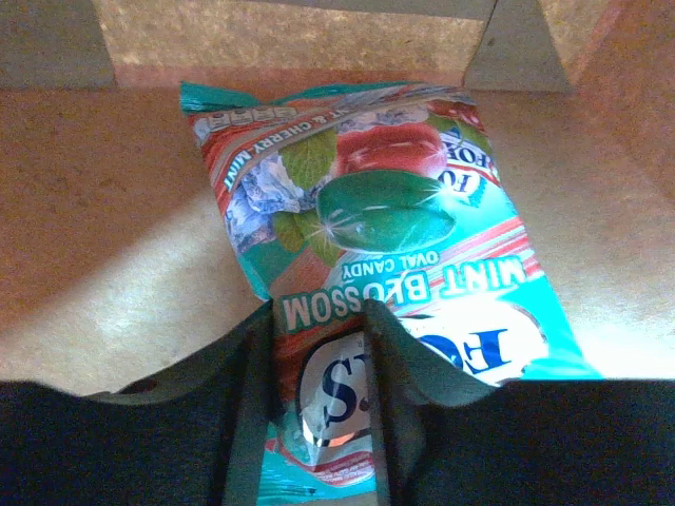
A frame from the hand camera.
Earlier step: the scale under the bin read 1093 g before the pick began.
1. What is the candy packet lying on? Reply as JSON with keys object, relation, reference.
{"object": "candy packet", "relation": "on", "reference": "brown surface"}
2. What's the extra depth of the spot at (357, 170) beyond the spot at (219, 372)? Roughly is fine.
~63 millimeters
3. depth of the teal mint candy packet at (386, 201)
Roughly is fine.
~140 millimeters
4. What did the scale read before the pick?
The scale read 1093 g before the pick.
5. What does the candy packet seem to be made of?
Shiny plastic film
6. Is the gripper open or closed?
The gripper is partly open, with a gap between its fingers.
